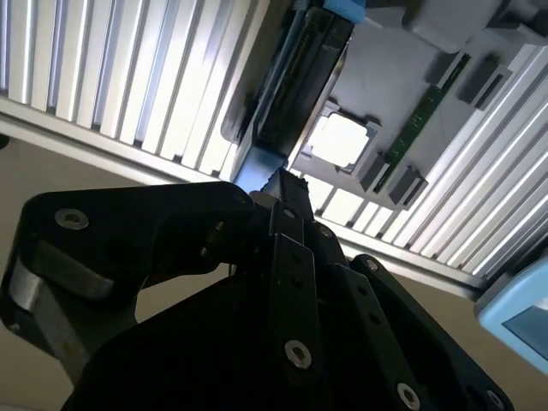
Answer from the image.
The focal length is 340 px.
true distance the spot at pixel [97, 150] to the spot at pixel [400, 355]	34.4 cm.
true distance the spot at pixel [430, 295] to the spot at pixel [467, 192]	16.2 cm.
true distance the spot at pixel [299, 307] to the spot at pixel [455, 189]	33.6 cm.
farther of the spot at pixel [97, 150] and the spot at pixel [400, 355]	The spot at pixel [97, 150].
depth to the spot at pixel [299, 307]	7.7 cm.
the spot at pixel [467, 192] z distance from camera	35.7 cm.
which nearer the spot at pixel [398, 237] or the spot at pixel [430, 295]	The spot at pixel [398, 237].
distance from camera to the spot at pixel [455, 189]	35.4 cm.
